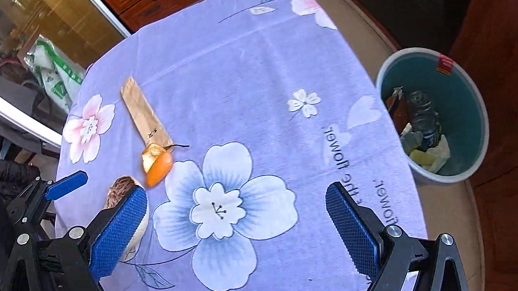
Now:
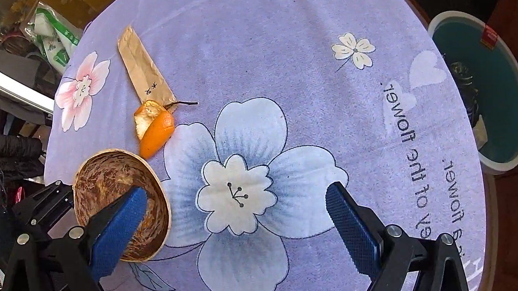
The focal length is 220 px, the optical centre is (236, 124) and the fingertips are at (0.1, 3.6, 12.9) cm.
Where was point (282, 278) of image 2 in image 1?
[253, 269]
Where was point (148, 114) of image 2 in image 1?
[153, 153]
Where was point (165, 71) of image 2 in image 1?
[164, 120]
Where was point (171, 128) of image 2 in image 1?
[170, 164]
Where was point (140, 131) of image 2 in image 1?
[146, 167]
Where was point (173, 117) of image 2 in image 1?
[171, 156]
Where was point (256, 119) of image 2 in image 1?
[231, 157]
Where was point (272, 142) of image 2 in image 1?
[242, 173]
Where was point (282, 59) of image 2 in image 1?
[250, 113]
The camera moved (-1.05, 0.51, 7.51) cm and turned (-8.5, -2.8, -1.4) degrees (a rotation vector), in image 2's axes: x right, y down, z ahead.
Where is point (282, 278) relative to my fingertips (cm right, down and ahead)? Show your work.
Same point in image 1: (253, 269)
Lens distortion: large, but it has little effect on this depth
With the camera's turn undone = (253, 269) rotated by (8.5, 2.8, 1.4) degrees = (259, 227)
Disparity in y = 227 - 278 = -51 px
Pixels from centre = 227 - 124 = 103 px
Depth = (focal length * move down - pixels from centre * move ahead) / disparity = (220 * 0.51 - 103 * 7.51) / (-51) = (112.2 - 773.53) / (-51) = -661.33 / (-51) = 13.0 cm
Right of the camera: about 3.4 cm
Down from the camera: about 11.3 cm
Offset = (right, down, depth) - fingertips = (3.4, 11.3, 13.0) - (0.1, 3.6, 12.9) = (3.3, 7.7, 0.1) cm
Would the fingertips close on that exact spot? no
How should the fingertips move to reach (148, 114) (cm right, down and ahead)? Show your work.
Same point in image 1: (153, 153)
Lens distortion: too large to triangulate
Depth: about 20.2 cm
Right of the camera: about -8.5 cm
Down from the camera: about -1.0 cm
Offset = (right, down, depth) - fingertips = (-8.5, -1.0, 20.2) - (0.1, 3.6, 12.9) = (-8.6, -4.6, 7.3) cm
Would the fingertips close on that exact spot? no
